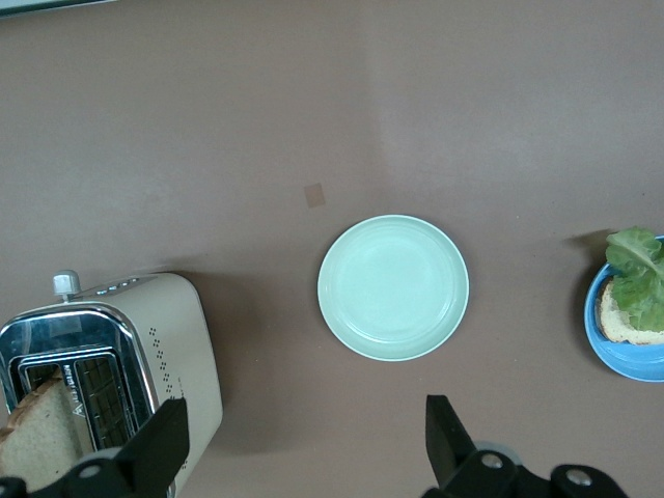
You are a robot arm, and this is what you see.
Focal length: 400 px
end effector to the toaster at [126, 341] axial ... 8.9 in.
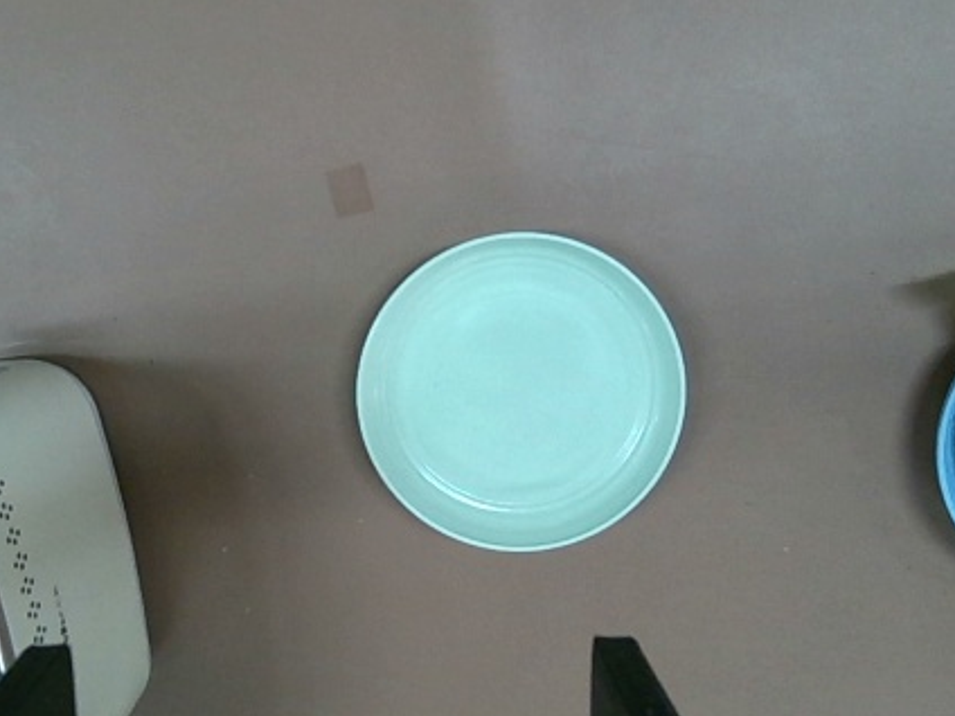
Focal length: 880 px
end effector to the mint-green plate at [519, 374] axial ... 15.1 in.
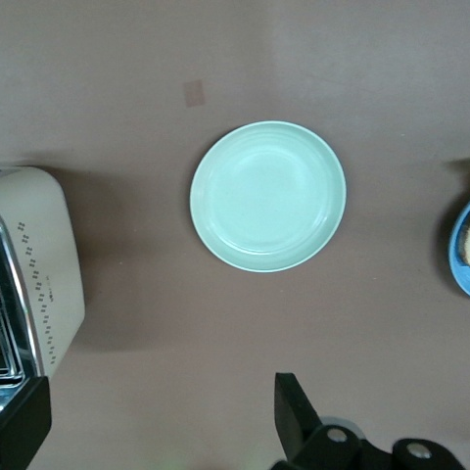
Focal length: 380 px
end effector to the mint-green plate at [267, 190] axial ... 13.7 in.
